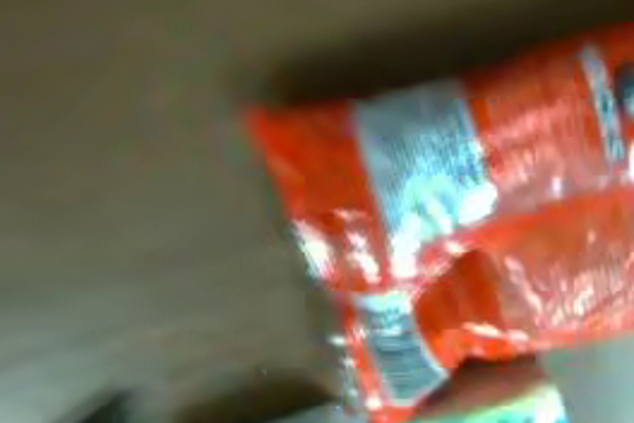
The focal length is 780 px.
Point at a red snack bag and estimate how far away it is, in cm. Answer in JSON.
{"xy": [546, 203], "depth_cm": 22.1}
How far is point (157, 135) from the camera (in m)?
0.237
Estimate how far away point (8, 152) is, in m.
0.233
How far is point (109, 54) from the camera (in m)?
0.228
